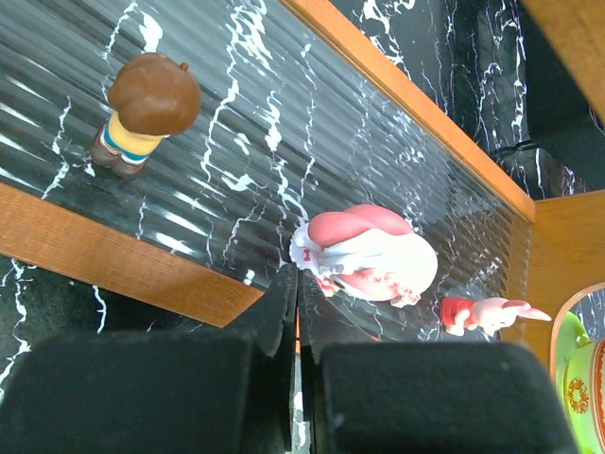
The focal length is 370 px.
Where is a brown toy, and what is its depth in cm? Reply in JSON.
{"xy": [154, 96], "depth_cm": 9.6}
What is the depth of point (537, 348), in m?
0.034
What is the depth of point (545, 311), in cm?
28.9
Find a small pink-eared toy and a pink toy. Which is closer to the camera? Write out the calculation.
Small pink-eared toy: pixel (492, 314), depth ≈ 20.7 cm
Pink toy: pixel (362, 251), depth ≈ 13.5 cm
Comparison: 13.5 < 20.7
Closer to the camera: pink toy
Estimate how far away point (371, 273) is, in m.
0.134
